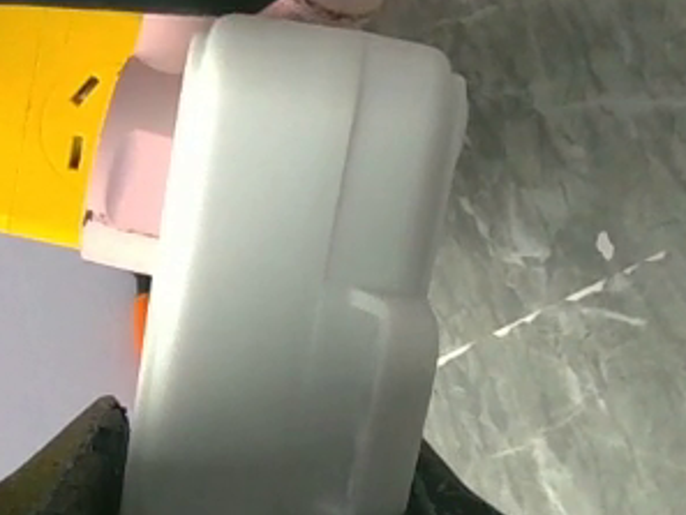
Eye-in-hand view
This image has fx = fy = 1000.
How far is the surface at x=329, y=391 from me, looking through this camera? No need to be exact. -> 108 mm.
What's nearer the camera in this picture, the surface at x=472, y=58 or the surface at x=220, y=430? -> The surface at x=220, y=430.
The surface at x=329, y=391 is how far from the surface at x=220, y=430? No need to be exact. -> 13 mm.
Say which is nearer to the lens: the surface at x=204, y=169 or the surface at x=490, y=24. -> The surface at x=204, y=169.
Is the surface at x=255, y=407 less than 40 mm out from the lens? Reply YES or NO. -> NO.
